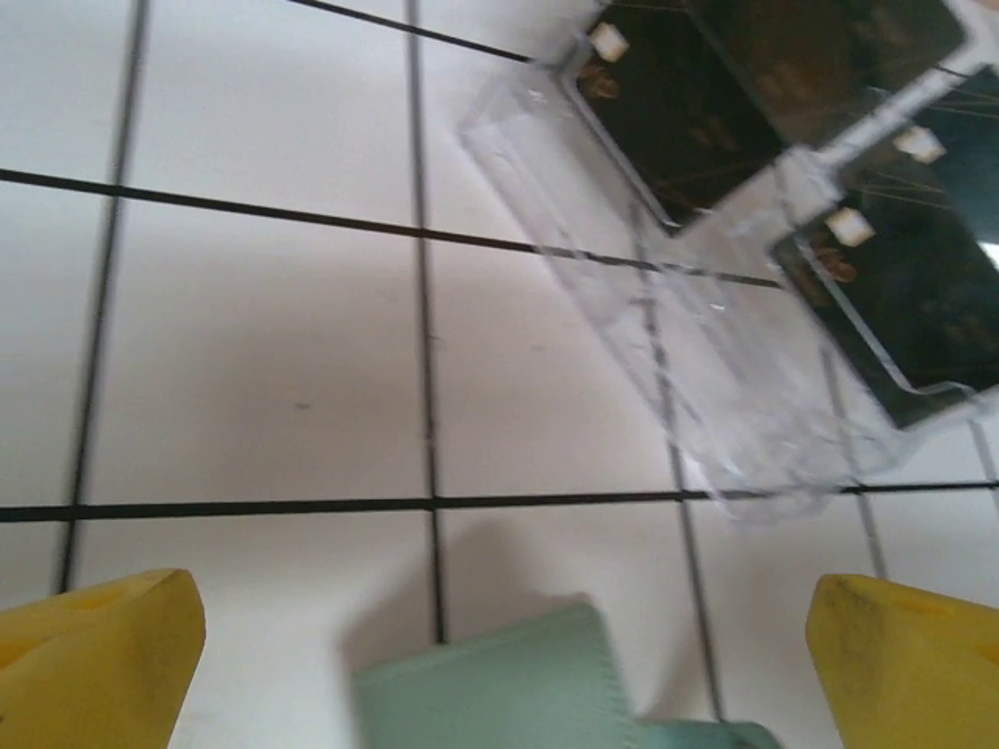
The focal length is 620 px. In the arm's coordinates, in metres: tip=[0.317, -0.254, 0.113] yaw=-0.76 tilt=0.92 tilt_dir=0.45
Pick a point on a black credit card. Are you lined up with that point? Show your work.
Black credit card: pixel (653, 86)
Where the gripper would land if lowered straight down: (358, 612)
Error right in the image: about 0.082 m
Error up in the image: about 0.183 m
Image right, in the arm's axes = (cos(yaw), sin(yaw)) = (cos(-0.76), sin(-0.76)) = (0.725, -0.689)
Image up, in the arm's axes = (-sin(yaw), cos(yaw)) = (0.689, 0.725)
Move = error right * image right + error up * image up = 0.082 * (0.725, -0.689) + 0.183 * (0.689, 0.725) = (0.186, 0.076) m
New position = tip + move = (0.317, -0.254) + (0.186, 0.076) = (0.503, -0.178) m
Length of the move = sqrt(0.186^2 + 0.076^2) = 0.201 m
Lined up (within 0.02 m)? 0.201 >= 0.02, so no
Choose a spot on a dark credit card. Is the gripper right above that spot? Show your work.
Dark credit card: pixel (896, 250)
Where the gripper would land if lowered straight down: (358, 612)
Error right in the image: about 0.161 m
Error up in the image: about 0.118 m
Image right, in the arm's axes = (cos(yaw), sin(yaw)) = (cos(-0.76), sin(-0.76)) = (0.725, -0.689)
Image up, in the arm's axes = (-sin(yaw), cos(yaw)) = (0.689, 0.725)
Move = error right * image right + error up * image up = 0.161 * (0.725, -0.689) + 0.118 * (0.689, 0.725) = (0.198, -0.025) m
New position = tip + move = (0.317, -0.254) + (0.198, -0.025) = (0.515, -0.279) m
Length of the move = sqrt(0.198^2 + (-0.025)^2) = 0.200 m
Lined up (within 0.02 m)? 0.200 >= 0.02, so no
